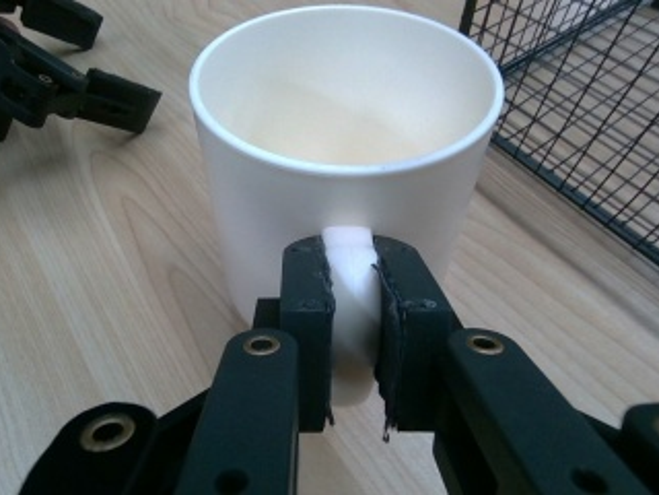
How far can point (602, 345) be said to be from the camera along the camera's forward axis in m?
0.176

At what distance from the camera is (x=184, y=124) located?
0.241 m

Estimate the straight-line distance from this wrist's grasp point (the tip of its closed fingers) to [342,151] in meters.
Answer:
0.082

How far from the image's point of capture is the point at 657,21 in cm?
29.1

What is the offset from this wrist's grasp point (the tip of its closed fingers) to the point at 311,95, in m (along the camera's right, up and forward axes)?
(-0.011, 0.063, 0.053)

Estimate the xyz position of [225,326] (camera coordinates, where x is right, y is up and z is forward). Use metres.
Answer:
(-0.042, -0.032, 0.178)

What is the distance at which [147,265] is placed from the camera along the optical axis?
194 millimetres

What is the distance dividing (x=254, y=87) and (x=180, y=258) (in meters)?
0.085

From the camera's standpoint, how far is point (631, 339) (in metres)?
0.177

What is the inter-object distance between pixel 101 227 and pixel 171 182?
0.039 meters

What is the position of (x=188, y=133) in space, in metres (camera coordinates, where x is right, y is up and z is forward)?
(-0.076, 0.061, 0.237)

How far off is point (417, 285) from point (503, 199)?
153 mm

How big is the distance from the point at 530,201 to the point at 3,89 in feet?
0.760

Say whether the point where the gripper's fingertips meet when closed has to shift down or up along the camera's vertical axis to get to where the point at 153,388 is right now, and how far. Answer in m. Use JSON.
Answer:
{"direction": "down", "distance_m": 0.047}

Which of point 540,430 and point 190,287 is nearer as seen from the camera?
point 540,430

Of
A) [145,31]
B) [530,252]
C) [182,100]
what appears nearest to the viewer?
[530,252]

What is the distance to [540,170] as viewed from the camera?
21.6cm

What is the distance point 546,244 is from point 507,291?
3.2 centimetres

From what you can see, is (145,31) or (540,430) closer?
(540,430)

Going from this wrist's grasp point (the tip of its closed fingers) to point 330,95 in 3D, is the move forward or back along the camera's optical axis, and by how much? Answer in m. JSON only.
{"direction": "forward", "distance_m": 0.054}

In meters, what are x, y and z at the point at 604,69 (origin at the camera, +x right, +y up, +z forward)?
(0.156, 0.102, 0.260)

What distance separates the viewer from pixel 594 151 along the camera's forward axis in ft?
0.749

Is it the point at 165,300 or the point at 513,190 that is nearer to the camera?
the point at 165,300

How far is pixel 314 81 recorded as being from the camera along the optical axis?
0.534 feet

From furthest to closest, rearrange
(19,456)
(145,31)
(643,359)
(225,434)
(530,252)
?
(145,31), (530,252), (643,359), (19,456), (225,434)

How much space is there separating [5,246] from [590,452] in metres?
0.232

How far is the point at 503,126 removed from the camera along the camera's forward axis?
0.781ft
